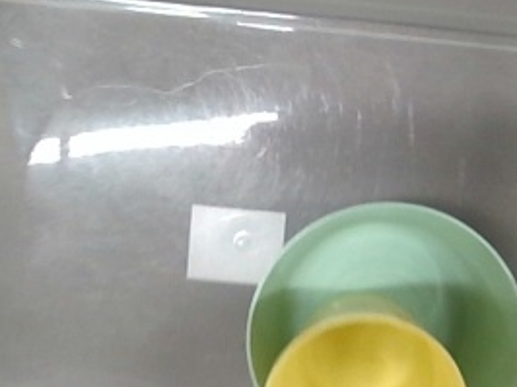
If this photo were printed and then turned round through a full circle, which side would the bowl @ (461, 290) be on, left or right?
Right.

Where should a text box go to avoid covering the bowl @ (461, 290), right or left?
Left.

